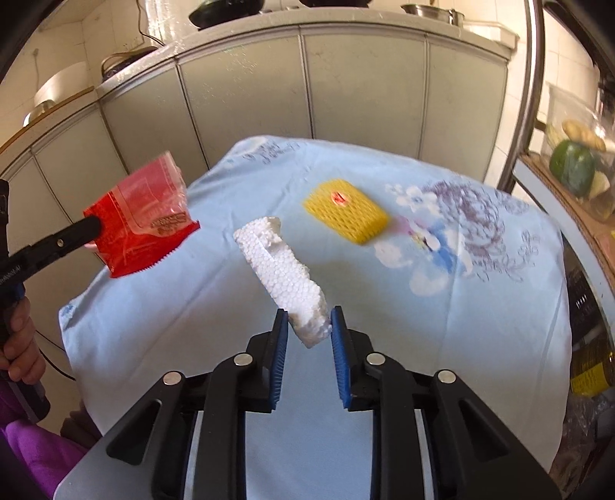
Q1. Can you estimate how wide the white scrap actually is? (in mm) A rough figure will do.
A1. 27 mm

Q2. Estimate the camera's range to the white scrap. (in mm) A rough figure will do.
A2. 141 mm

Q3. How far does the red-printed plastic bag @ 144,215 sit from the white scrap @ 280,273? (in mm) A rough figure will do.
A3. 115 mm

